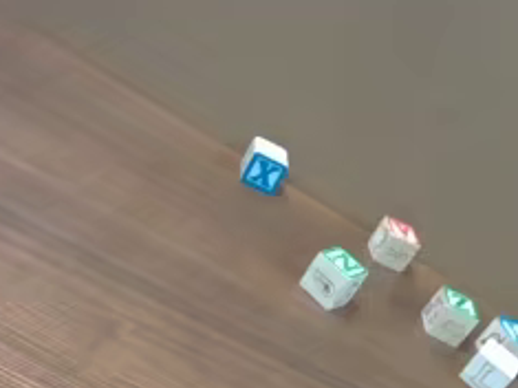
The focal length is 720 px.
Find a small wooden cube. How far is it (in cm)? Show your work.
Location: (331, 278)
Endpoints: (313, 259), (354, 296)
Span in the image = sqrt((354 - 313)^2 + (296 - 259)^2) = 55 px
Real span ≈ 3.7 cm
Distance = focal length * real span / span in the image = 720 * 3.7 / 55 = 48.4 cm
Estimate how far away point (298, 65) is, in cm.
57.7
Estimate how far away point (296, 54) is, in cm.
57.3
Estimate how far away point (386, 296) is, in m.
0.554
